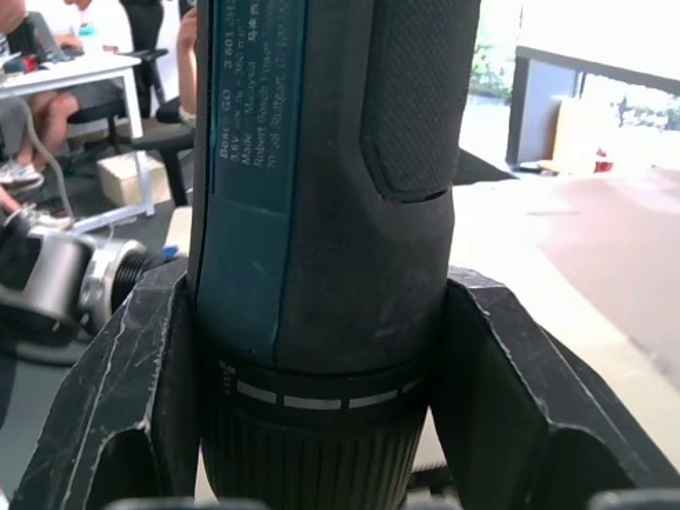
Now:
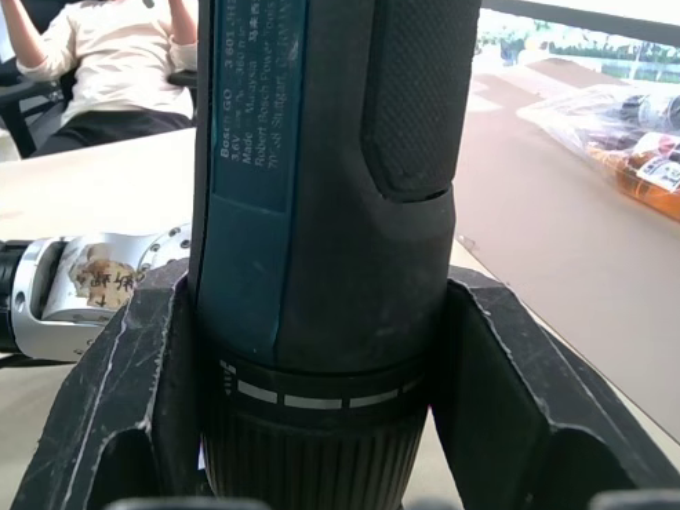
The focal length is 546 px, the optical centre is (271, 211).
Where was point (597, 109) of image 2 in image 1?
out of view
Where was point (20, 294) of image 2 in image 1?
hidden
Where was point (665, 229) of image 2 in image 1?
out of view
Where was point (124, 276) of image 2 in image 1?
hidden
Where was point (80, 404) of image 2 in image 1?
on the gripper
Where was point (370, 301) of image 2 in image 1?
on the gripper
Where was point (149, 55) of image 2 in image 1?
hidden
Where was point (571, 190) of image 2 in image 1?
out of view
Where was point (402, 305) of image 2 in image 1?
on the gripper
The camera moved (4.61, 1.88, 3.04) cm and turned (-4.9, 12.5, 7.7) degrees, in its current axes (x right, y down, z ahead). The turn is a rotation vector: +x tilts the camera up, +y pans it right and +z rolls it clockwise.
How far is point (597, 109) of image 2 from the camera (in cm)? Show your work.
In image 1: out of view, so can't triangulate
Depth ≈ 54.8 cm
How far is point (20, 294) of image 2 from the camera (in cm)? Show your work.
In image 1: hidden, so can't triangulate
Depth ≈ 24.4 cm
